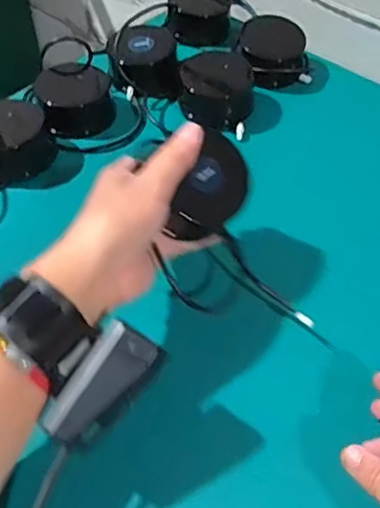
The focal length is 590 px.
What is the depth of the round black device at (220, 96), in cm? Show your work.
Edges: (217, 50), (217, 129)
True size ≈ 7.6 cm
Apparent size = 129 - 50 = 79 px
Distance = focal length · true size / apparent size = 590 · 7.6 / 79 = 56.8 cm
